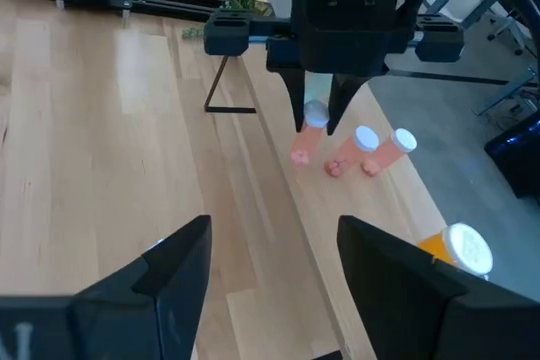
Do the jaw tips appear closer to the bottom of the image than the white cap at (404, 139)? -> Yes.
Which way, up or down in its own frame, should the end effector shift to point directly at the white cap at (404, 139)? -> In the tool frame, pointing straight at the white cap at (404, 139) requires the gripper to move down.
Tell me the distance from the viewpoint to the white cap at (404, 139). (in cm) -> The white cap at (404, 139) sits 33.5cm from the camera.
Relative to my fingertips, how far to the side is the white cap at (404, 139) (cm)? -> The arm's lateral step to align the jaws with the white cap at (404, 139) is 16.2cm to the right.
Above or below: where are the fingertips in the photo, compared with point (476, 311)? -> In the photo, the fingertips are above point (476, 311).
